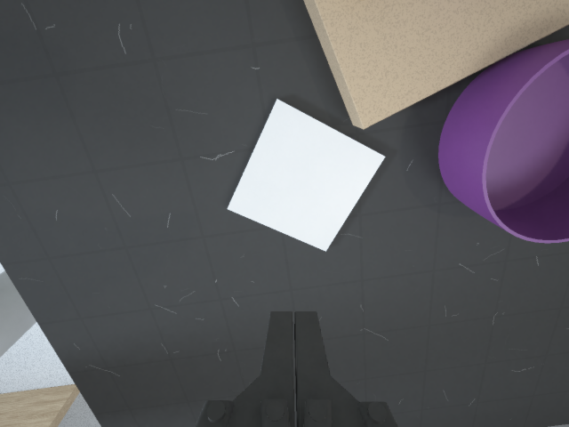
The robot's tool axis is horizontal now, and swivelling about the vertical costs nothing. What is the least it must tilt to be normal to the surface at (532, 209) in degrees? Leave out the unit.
4
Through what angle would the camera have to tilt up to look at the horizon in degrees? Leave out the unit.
67
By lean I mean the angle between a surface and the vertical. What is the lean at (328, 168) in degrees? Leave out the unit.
90
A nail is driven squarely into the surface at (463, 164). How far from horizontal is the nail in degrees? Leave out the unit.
1
